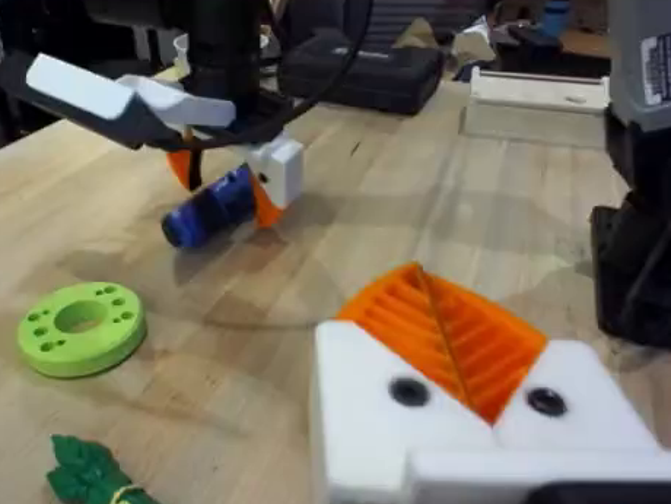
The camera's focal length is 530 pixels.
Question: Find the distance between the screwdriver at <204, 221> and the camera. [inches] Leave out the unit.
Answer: 19.1

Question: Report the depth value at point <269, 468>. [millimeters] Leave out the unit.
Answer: 315

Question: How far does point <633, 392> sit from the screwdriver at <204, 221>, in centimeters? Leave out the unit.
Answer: 36.4

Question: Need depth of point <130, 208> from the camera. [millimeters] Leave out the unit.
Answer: 549

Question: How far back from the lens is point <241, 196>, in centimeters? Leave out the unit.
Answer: 51.8

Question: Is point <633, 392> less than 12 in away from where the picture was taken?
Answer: No

